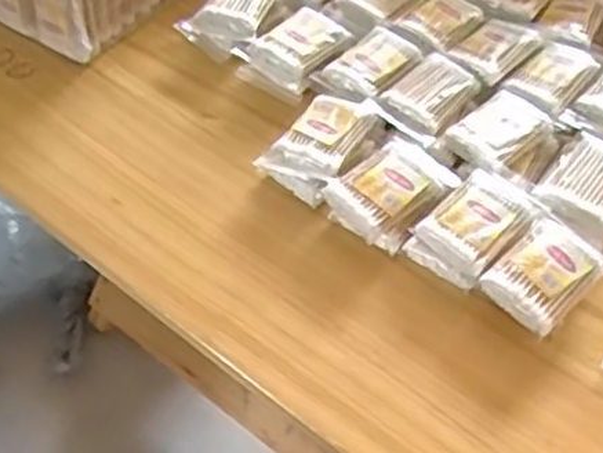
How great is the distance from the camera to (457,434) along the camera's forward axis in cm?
50.3

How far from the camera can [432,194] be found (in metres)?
0.595

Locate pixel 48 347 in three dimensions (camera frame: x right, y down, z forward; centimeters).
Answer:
(-34.6, 16.6, 111.1)

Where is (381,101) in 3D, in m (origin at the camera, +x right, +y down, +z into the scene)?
(0.065, -0.101, 0.647)

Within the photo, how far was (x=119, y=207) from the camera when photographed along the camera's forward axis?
2.010ft

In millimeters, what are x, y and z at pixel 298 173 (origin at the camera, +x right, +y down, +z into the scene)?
(-2, -41, 611)

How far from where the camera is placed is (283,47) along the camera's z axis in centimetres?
68.0

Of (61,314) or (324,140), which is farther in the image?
(61,314)

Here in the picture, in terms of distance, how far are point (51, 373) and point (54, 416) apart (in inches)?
2.27

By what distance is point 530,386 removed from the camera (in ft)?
1.727

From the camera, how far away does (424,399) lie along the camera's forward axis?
51.8cm

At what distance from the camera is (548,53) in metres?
0.676

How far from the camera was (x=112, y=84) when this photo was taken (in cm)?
71.9

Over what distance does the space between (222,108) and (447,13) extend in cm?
22.0

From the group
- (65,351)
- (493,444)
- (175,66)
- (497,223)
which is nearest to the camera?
(493,444)

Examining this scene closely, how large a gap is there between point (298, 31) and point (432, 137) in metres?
0.156

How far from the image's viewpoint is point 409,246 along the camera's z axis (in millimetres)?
583

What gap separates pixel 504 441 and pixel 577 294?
0.366ft

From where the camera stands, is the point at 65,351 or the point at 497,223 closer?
the point at 497,223

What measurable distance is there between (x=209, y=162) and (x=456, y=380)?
268 millimetres

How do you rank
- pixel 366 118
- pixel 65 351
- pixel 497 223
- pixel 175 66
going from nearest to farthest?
1. pixel 497 223
2. pixel 366 118
3. pixel 175 66
4. pixel 65 351

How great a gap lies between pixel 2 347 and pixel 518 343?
800 millimetres
